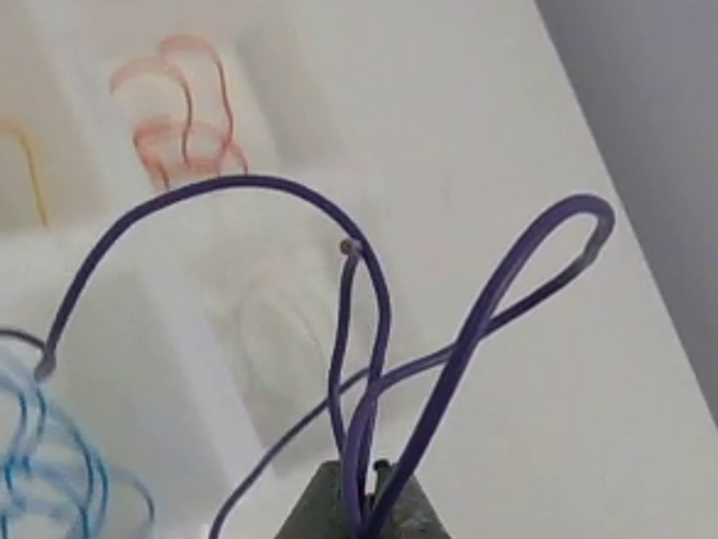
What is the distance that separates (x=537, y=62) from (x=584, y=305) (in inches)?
7.74

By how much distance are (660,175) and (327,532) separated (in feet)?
2.414

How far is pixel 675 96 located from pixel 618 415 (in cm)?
27.0

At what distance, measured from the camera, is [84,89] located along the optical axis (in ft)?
1.273

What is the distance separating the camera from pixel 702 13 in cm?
74.6

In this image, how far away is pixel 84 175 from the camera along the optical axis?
1.267 ft

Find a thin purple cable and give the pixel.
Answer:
(229, 182)

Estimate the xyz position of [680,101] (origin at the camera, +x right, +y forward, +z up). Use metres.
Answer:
(0.254, 0.771, 0.131)

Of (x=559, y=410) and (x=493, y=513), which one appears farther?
(x=559, y=410)

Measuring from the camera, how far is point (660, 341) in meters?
0.728

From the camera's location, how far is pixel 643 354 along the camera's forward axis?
0.707 meters

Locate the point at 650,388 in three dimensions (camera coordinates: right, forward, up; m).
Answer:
(0.215, 0.700, -0.088)

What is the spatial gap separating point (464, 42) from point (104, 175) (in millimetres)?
378

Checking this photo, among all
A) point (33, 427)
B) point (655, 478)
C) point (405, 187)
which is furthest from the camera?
point (655, 478)

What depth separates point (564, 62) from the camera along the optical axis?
0.828 metres

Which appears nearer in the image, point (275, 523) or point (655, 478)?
point (275, 523)

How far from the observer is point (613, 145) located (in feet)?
2.669

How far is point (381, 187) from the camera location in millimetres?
580
